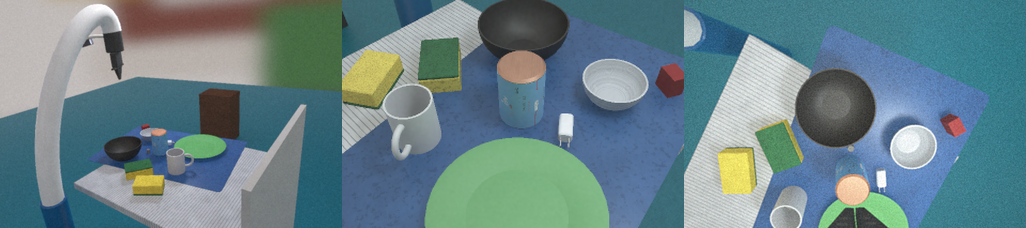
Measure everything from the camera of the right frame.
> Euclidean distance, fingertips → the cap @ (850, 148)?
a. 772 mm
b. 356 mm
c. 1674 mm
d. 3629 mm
b. 356 mm
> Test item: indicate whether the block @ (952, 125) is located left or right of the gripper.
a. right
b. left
a. right
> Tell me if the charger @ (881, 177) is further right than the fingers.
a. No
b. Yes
b. Yes
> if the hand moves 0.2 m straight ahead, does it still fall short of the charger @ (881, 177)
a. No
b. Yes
b. Yes
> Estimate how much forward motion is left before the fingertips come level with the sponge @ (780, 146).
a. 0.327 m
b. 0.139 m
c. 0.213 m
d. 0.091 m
a. 0.327 m
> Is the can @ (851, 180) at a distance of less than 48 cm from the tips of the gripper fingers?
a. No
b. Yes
b. Yes
